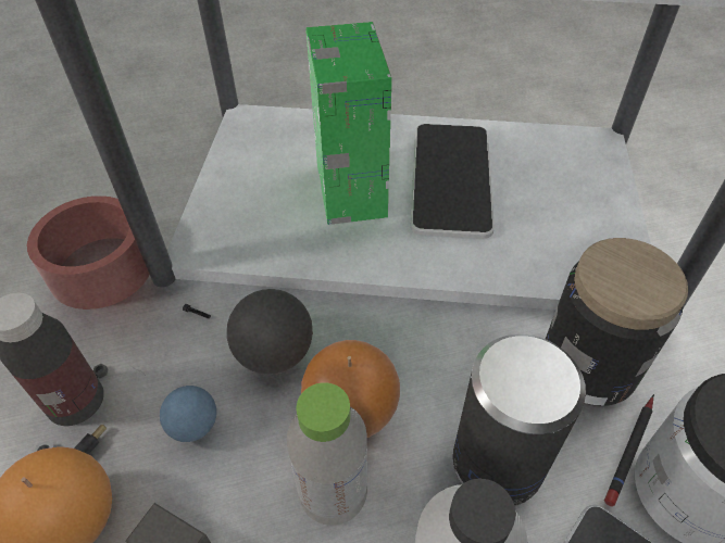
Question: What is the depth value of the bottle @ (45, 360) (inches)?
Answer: 16.7 inches, roughly.

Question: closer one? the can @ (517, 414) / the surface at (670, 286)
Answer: The can @ (517, 414) is the nearer one.

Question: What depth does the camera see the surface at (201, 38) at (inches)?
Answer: The camera is 33.0 inches from the surface at (201, 38).

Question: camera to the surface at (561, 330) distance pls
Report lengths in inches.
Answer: The surface at (561, 330) sits about 18.0 inches away.

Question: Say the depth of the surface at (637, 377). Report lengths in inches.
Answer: 18.0 inches.

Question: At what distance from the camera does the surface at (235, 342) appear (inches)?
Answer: Somewhere near 18.6 inches.

